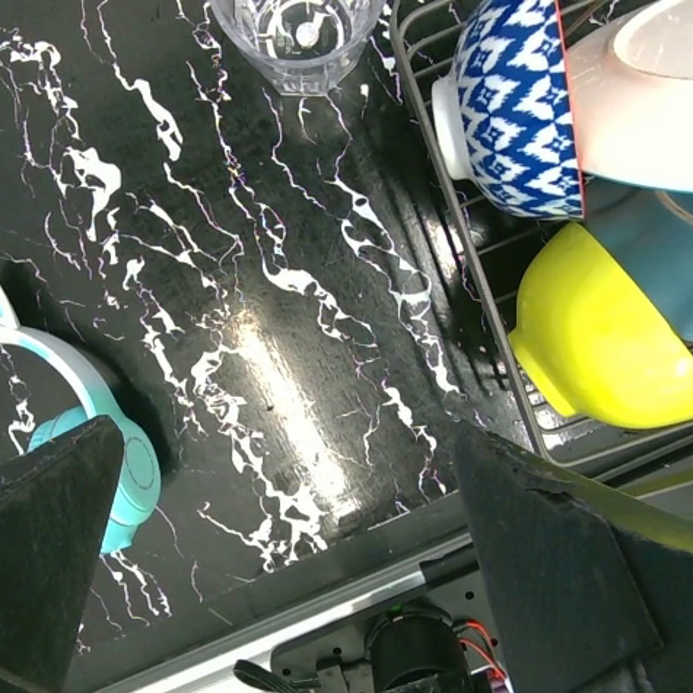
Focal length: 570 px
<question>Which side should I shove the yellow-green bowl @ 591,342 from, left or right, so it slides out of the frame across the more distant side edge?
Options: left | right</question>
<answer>right</answer>
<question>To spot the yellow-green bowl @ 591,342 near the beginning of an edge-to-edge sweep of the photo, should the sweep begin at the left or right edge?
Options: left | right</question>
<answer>right</answer>
